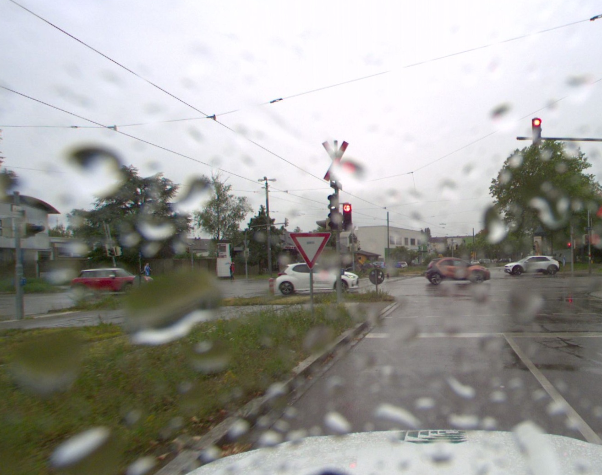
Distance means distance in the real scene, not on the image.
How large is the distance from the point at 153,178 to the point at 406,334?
79.5 metres

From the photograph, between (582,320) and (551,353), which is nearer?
(551,353)

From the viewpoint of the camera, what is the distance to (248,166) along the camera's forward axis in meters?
9.31

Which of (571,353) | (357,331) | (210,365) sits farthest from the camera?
(357,331)

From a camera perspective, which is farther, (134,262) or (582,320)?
(134,262)

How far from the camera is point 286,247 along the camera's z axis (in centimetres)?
934

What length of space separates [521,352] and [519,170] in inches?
1952

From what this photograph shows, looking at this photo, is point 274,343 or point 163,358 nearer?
point 163,358

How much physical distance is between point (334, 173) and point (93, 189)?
7618cm

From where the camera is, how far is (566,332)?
7.70m

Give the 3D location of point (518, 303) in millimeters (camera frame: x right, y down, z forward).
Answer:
(7114, 2112, 13285)

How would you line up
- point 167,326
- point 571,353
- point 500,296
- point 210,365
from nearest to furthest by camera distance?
point 210,365 → point 571,353 → point 167,326 → point 500,296

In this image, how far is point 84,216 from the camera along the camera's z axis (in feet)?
266

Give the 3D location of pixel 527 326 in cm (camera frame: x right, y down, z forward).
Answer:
(494, 192, 878)

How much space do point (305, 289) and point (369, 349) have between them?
1303cm

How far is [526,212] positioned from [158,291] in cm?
4401

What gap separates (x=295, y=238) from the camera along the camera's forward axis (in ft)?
30.6

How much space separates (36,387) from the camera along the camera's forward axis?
512 cm

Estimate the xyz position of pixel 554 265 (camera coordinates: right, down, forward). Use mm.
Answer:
(20952, 2199, 33015)

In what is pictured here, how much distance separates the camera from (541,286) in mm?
19894

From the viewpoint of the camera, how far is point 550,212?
47.1 metres

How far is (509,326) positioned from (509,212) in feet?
154

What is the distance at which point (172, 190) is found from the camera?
291 feet
